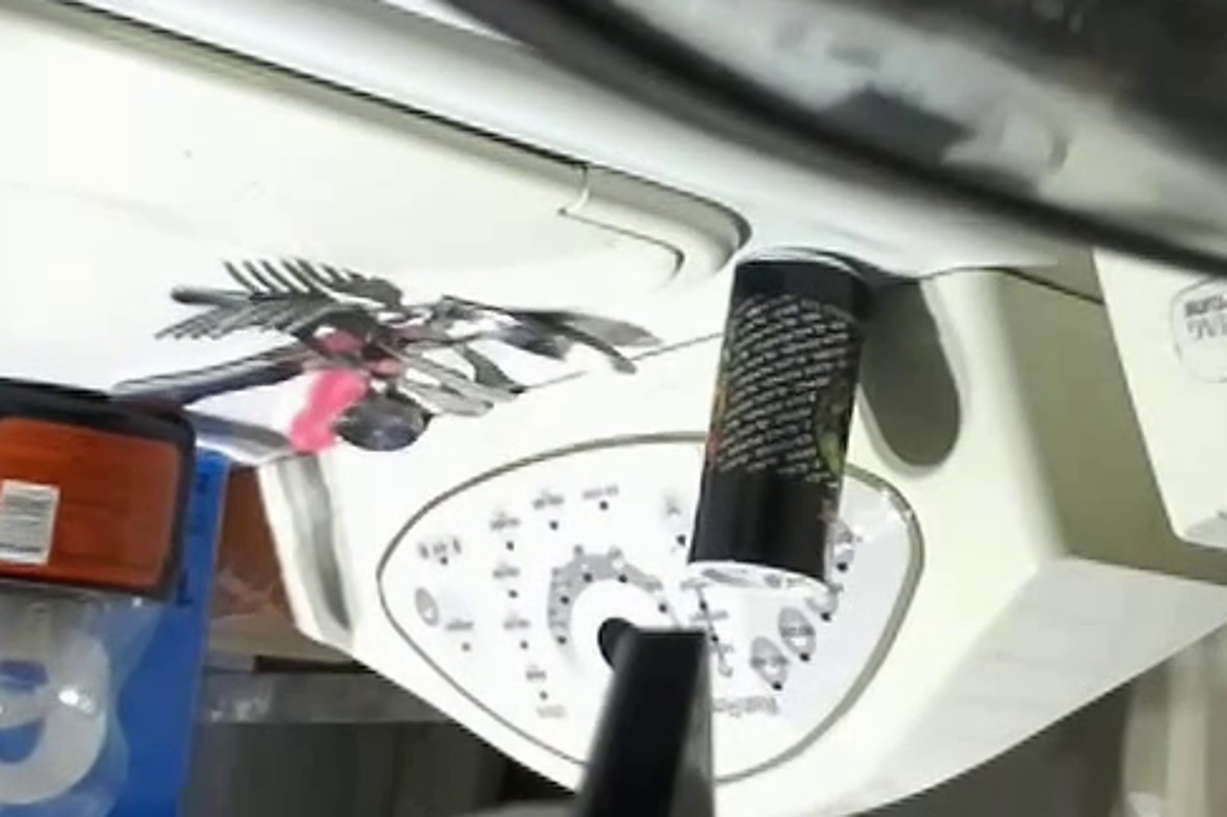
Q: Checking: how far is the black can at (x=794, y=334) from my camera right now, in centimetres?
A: Approximately 52.4 cm
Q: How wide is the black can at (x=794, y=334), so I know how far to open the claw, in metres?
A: Approximately 0.038 m
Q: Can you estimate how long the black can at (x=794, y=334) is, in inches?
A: Approximately 3.7 in
